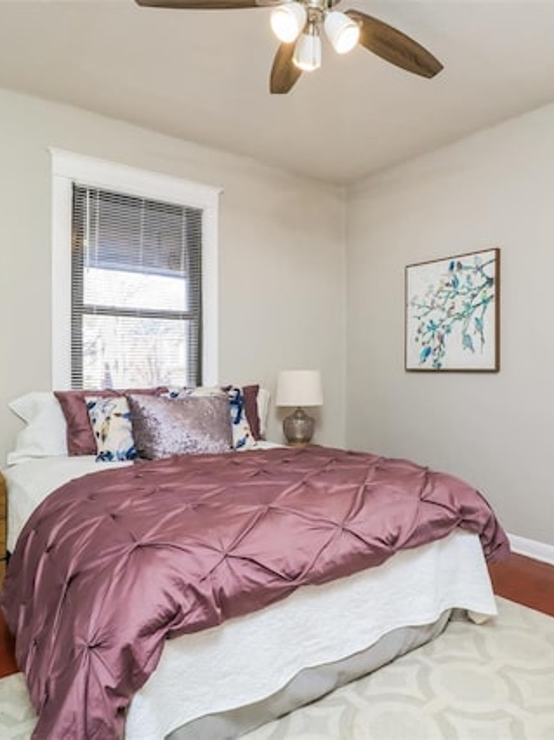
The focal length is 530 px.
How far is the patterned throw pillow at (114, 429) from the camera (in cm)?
291.2
